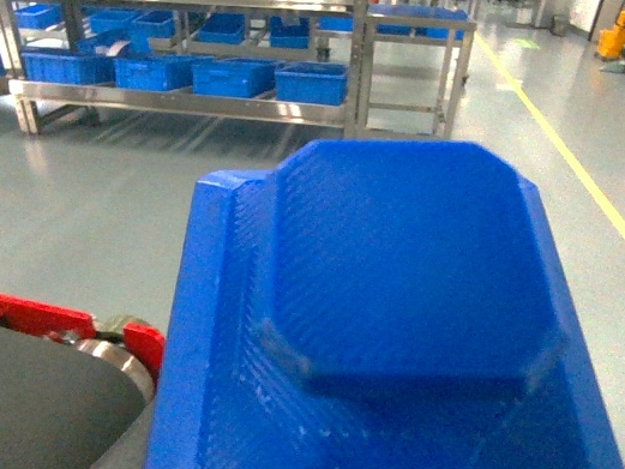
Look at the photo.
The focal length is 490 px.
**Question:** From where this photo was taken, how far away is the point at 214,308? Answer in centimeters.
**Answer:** 7.4

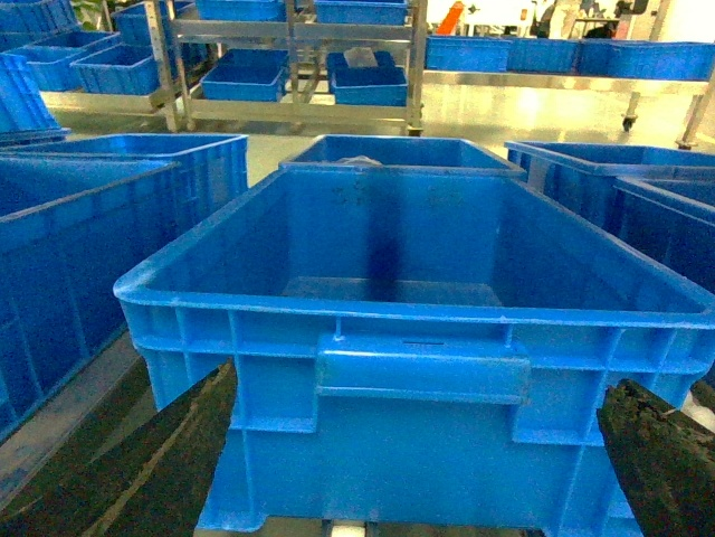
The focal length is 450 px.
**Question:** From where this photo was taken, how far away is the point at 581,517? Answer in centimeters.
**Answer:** 27.1

